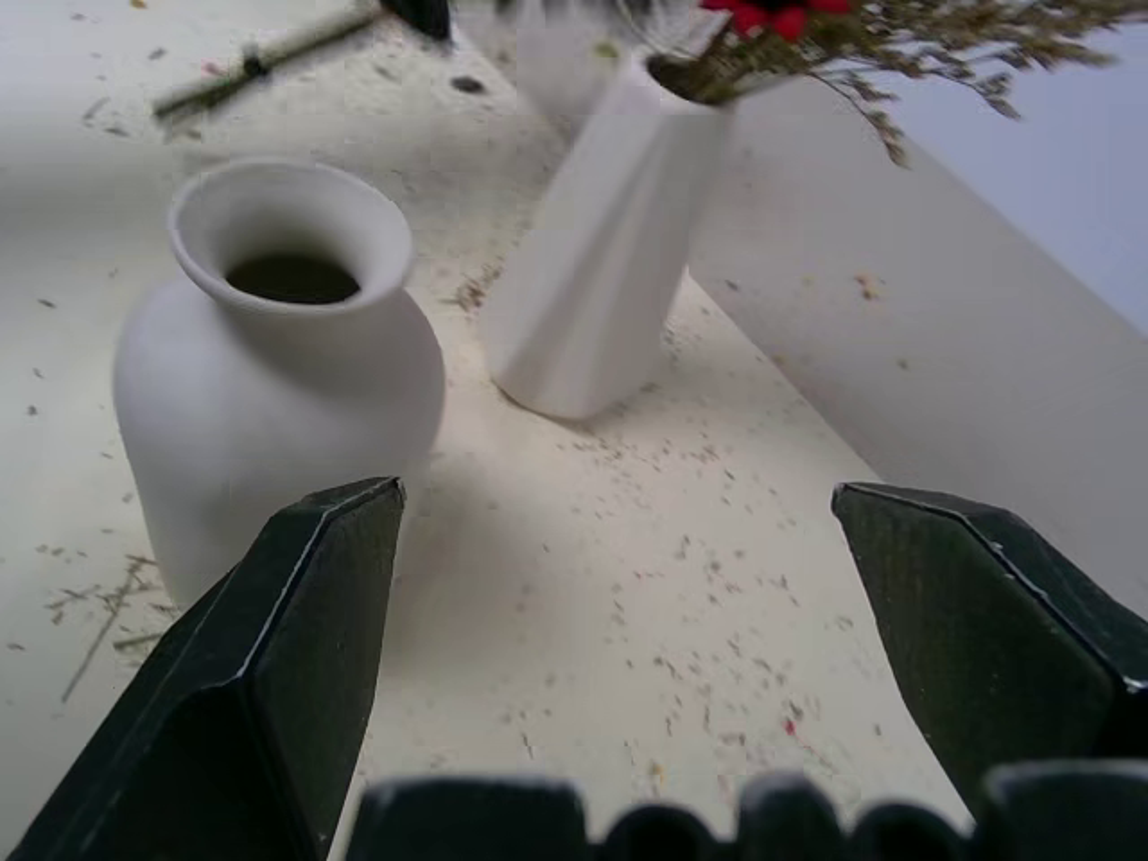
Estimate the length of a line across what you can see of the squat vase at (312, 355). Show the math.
Physical size ~ 7.1 cm
Edge pixels: (115, 410), (430, 323)
Size in the image = sqrt((430 - 115)**2 + (410 - 323)**2) = 327 px
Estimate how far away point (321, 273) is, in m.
0.163
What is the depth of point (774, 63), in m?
0.206
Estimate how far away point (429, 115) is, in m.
0.425
